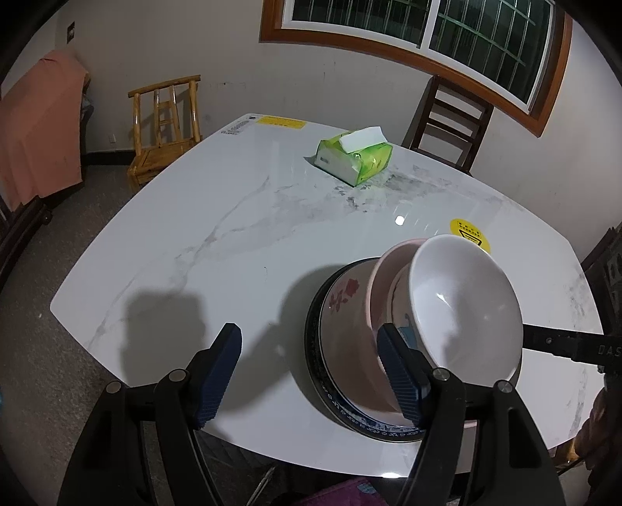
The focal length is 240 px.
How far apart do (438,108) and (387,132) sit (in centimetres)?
30.1

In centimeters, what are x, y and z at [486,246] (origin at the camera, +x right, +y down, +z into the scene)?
(33.9, -3.4, 37.0)

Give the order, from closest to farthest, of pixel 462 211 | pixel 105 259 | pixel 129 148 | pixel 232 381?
pixel 232 381 < pixel 105 259 < pixel 462 211 < pixel 129 148

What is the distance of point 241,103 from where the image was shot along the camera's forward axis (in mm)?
1028

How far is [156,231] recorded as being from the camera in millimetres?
298

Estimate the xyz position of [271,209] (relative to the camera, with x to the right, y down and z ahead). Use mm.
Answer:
(-58, -81, 346)

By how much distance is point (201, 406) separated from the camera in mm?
63

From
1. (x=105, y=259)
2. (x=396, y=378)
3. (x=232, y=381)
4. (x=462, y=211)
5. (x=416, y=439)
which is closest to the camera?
(x=396, y=378)

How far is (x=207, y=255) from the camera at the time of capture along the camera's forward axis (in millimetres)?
282

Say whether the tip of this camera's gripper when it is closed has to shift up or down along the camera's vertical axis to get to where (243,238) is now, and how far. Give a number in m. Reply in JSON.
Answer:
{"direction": "up", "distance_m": 0.069}

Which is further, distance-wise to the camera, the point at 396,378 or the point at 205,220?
the point at 205,220

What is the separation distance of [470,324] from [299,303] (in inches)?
6.89

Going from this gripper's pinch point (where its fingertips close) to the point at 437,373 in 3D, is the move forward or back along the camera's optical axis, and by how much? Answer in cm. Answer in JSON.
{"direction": "back", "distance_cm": 5.9}

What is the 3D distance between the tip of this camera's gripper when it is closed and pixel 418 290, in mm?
103

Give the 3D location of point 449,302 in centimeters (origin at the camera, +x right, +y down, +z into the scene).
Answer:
(12.3, 3.3, 18.5)

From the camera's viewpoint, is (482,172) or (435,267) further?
(482,172)

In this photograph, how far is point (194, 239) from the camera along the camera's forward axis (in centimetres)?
29.6

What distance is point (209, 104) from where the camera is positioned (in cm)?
103.9

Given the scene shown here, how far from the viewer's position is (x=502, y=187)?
3.310 ft

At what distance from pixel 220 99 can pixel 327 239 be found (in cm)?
121.9

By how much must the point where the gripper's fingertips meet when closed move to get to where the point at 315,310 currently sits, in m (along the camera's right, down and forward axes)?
(0.005, 0.006, 0.081)

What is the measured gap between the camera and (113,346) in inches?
7.50

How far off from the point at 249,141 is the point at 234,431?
54.5 centimetres

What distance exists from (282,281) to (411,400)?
0.22 m

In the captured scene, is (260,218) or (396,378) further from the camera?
(260,218)

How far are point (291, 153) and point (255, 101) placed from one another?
0.86m

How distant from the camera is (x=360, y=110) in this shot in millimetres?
968
